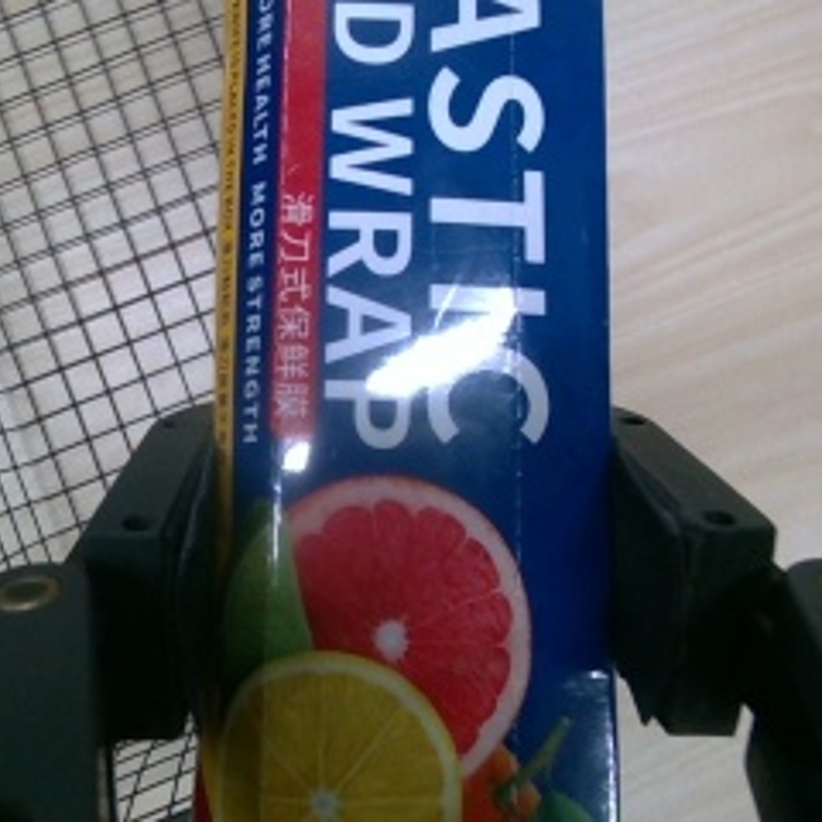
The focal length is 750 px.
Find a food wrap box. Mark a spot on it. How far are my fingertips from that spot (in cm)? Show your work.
Where the fingertips would meet: pixel (388, 460), depth ~ 11.4 cm
Food wrap box: pixel (409, 703), depth ~ 8.3 cm
Ahead = object depth - fingertip depth = 8.3 - 11.4 = -3.1 cm
Right of the fingertips ~ 0.0 cm
Down from the fingertips ~ 2.5 cm
Distance = sqrt(ahead**2 + right**2 + down**2) = sqrt((-3.1)**2 + 0.0**2 + 2.5**2) = 4.0 cm
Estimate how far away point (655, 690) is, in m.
0.08
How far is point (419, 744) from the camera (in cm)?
8.2
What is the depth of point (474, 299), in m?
0.09
